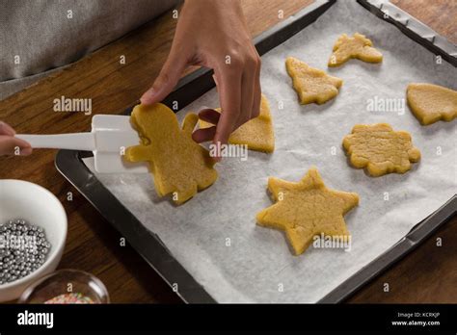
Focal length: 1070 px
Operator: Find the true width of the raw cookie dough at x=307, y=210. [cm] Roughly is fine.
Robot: My estimate is 9 centimetres.
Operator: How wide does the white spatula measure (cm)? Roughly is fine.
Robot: About 5 centimetres, judging by the image.
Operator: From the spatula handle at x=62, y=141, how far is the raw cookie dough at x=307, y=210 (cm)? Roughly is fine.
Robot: ~25 centimetres
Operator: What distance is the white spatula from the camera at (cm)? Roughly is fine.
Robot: About 101 centimetres from the camera.
